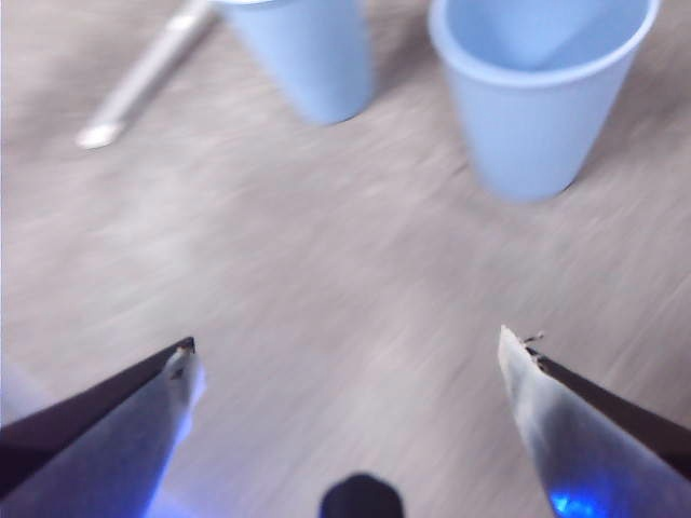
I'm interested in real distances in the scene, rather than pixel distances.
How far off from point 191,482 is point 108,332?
0.113m

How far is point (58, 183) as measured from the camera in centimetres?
38.0

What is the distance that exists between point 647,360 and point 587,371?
2.6 cm

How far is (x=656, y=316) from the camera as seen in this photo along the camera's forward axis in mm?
232

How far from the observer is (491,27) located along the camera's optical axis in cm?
22.7

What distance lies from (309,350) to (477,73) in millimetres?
165

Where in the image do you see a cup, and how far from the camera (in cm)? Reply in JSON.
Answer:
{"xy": [540, 87], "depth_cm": 18.2}

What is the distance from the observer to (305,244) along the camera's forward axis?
30.0 cm

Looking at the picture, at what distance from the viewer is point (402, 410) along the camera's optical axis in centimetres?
24.5

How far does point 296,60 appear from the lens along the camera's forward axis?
27.8 centimetres

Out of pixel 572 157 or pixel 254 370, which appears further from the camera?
pixel 254 370

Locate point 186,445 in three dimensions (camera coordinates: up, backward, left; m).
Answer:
(-0.103, -0.267, 0.092)

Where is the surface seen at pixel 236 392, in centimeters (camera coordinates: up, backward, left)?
(-7.5, -27.2, 6.5)

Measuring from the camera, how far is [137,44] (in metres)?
0.428

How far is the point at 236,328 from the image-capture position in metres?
0.288

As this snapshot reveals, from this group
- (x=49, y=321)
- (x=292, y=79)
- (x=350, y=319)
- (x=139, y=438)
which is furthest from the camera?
(x=49, y=321)

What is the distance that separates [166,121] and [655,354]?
35.6 centimetres

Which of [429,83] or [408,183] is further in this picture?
[429,83]
